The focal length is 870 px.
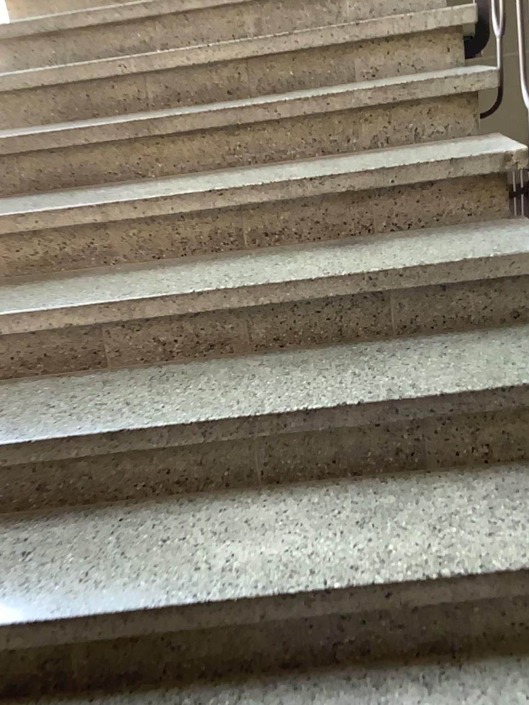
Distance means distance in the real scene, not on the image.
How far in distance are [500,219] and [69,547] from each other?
119 centimetres

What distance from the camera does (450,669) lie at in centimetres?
132

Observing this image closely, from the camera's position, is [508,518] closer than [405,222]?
Yes

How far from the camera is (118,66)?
2619mm

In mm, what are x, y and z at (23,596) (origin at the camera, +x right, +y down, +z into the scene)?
(-374, 379, 1360)

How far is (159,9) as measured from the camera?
2.84m

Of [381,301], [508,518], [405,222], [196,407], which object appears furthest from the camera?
[405,222]

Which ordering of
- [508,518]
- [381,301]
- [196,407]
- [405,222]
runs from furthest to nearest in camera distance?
[405,222] → [381,301] → [196,407] → [508,518]

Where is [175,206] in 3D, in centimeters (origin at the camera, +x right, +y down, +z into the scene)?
(-21, -35, 205)

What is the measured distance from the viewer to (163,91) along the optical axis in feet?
8.36

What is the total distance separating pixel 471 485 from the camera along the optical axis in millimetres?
1516

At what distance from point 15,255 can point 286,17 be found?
47.6 inches

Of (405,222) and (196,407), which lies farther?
(405,222)

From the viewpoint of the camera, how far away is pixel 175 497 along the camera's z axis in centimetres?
161

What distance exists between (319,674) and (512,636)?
30 cm

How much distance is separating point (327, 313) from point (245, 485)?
0.41m

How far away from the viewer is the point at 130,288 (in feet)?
6.36

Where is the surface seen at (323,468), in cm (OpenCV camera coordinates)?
(11, 21, 159)

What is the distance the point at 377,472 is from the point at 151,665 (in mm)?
518

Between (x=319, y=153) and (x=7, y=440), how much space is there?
1131 mm

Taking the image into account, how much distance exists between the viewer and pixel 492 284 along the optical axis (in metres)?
1.81

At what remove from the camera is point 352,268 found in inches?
72.4
